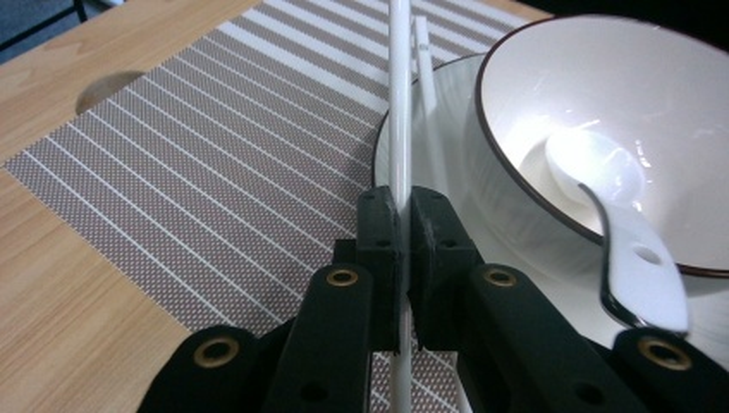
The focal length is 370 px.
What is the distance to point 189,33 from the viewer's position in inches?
10.21

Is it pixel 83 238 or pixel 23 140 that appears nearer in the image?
pixel 83 238

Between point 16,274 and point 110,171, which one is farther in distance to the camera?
point 110,171

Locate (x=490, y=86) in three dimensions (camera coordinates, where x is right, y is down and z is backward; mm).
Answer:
(47, -45, -138)

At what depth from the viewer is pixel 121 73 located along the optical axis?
0.236m

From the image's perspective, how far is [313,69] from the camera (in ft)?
0.795

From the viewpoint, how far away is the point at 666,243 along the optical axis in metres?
0.151

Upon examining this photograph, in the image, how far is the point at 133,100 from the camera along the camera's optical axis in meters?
0.223

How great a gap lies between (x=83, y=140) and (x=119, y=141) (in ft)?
0.066

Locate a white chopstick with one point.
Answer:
[398,104]

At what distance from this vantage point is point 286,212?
7.28 inches

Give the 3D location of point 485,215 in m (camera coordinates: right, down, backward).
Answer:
(0.045, 0.003, -0.137)

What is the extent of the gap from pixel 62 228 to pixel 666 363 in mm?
226

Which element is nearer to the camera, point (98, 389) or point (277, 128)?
point (98, 389)

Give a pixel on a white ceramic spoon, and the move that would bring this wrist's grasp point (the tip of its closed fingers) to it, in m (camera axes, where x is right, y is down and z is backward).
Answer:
(614, 210), offset (0.061, -0.006, 0.009)

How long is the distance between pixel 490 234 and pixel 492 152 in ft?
0.211

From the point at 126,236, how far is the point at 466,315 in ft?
0.550

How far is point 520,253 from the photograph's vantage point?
133mm

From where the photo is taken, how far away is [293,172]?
198mm
